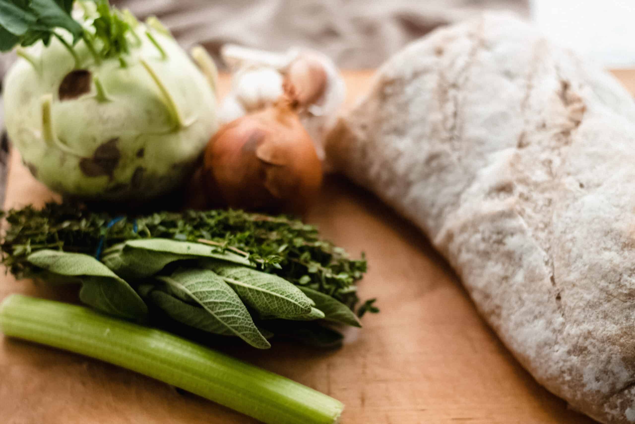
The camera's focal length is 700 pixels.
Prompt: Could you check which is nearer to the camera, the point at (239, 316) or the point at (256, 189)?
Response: Of the point at (239, 316) and the point at (256, 189), nearest the camera position is the point at (239, 316).

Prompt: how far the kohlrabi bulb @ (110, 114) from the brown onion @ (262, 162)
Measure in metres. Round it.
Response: Straight-line distance, the kohlrabi bulb @ (110, 114) to the brown onion @ (262, 162): 0.07 metres.

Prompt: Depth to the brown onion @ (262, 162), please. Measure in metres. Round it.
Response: The depth of the brown onion @ (262, 162) is 0.35 metres.

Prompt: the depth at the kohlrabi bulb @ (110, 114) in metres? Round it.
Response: The camera sees the kohlrabi bulb @ (110, 114) at a depth of 0.32 metres.

